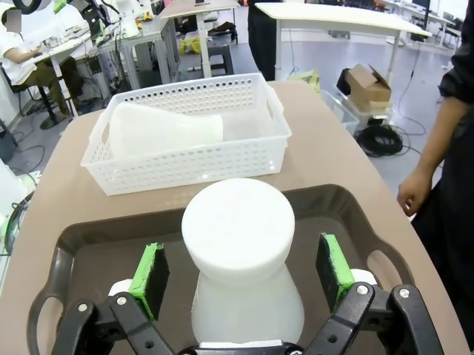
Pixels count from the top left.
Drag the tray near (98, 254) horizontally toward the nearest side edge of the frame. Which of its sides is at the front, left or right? Left.
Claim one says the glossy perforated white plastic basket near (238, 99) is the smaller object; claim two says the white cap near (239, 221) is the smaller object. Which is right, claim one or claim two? Claim two.
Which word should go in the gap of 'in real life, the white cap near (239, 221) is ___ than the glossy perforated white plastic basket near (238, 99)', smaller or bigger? Smaller.
